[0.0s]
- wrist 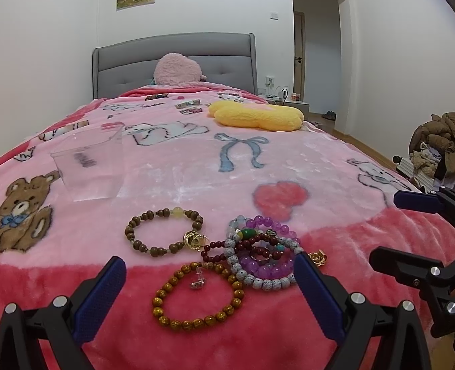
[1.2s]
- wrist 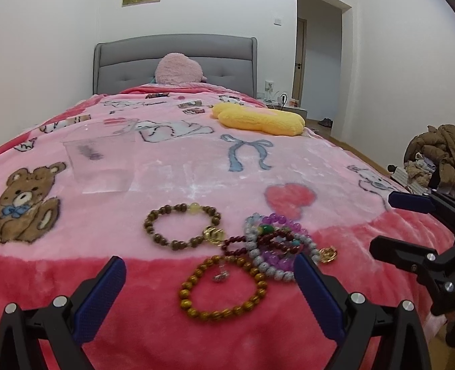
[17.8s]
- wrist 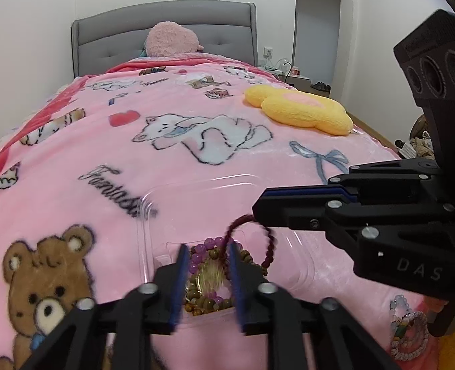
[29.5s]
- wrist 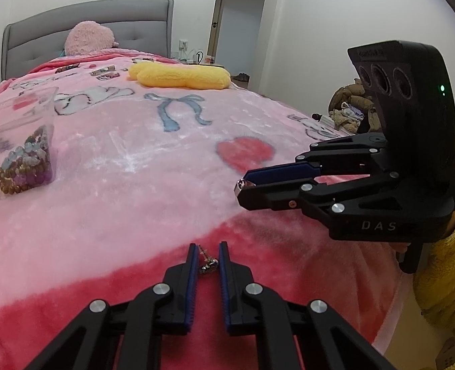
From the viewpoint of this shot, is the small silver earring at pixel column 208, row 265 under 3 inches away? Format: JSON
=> {"value": false}
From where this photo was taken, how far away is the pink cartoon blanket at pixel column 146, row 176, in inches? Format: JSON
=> {"value_in": 6.7}
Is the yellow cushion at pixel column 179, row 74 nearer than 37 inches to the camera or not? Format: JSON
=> {"value": true}
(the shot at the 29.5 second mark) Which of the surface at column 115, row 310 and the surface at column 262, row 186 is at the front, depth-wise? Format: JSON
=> {"value": "surface at column 115, row 310"}
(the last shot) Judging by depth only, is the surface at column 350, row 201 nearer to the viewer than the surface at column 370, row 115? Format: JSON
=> {"value": true}
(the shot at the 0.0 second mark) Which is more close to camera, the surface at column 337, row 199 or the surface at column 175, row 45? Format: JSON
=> {"value": "surface at column 337, row 199"}
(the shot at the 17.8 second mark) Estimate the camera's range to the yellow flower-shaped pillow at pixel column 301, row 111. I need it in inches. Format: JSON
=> {"value_in": 18.0}
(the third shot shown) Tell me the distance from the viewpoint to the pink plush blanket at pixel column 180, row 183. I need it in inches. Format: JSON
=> {"value_in": 10.3}
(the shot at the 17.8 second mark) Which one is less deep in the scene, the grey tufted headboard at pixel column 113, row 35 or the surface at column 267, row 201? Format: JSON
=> {"value": "surface at column 267, row 201"}
